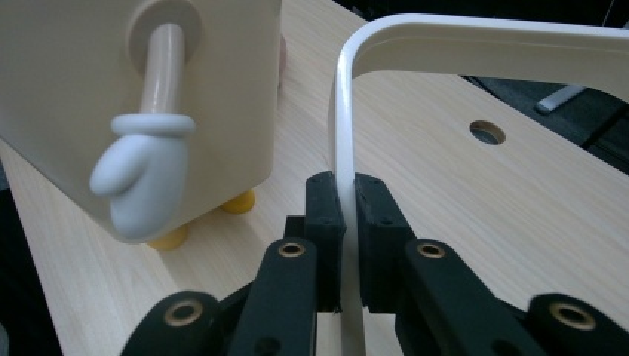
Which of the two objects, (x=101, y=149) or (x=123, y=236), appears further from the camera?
(x=101, y=149)

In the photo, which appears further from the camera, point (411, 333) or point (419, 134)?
point (419, 134)

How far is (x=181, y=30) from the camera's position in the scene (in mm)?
136

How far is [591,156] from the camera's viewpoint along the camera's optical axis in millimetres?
431

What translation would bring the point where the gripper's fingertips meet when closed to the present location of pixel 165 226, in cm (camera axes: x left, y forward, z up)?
(6.9, 1.8, -1.3)

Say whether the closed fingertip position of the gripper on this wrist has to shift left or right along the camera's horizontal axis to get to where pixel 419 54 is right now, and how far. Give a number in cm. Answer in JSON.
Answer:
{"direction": "right", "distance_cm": 4.1}

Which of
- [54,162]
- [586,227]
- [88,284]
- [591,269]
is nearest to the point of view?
[54,162]

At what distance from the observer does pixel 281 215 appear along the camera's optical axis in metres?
0.337

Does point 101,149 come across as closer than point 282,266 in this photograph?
No

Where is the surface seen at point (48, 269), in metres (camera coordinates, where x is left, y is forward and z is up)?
(0.237, 0.285, -0.082)

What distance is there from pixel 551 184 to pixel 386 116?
220mm

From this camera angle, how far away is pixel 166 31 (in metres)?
0.130

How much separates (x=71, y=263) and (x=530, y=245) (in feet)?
1.477

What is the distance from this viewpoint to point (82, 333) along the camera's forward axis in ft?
0.839

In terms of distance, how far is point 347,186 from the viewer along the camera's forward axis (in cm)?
9.5

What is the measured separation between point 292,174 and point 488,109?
1.054 ft

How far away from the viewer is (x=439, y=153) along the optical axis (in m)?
0.412

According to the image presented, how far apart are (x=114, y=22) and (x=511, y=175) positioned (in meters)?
0.427

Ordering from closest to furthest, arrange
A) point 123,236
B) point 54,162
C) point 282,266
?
point 282,266 < point 123,236 < point 54,162

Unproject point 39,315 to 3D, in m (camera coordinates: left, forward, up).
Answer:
(0.250, 0.292, -0.126)

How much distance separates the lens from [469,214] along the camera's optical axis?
0.357 m

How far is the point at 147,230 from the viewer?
4.82 inches

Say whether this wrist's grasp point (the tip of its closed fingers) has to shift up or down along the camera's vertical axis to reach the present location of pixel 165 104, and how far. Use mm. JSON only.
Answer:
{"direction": "up", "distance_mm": 35}

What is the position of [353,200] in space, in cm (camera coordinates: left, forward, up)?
(-1.1, 9.3, -0.7)

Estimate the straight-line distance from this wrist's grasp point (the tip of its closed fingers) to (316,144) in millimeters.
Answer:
297

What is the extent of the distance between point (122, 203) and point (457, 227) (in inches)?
12.72

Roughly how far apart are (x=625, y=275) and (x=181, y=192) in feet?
1.395
